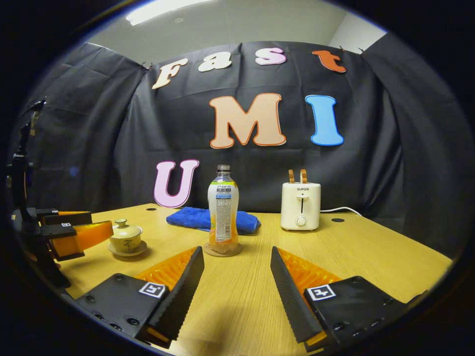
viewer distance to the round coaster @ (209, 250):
33.6cm
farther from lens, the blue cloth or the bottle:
the blue cloth
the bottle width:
5.7cm
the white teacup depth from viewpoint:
23.6cm
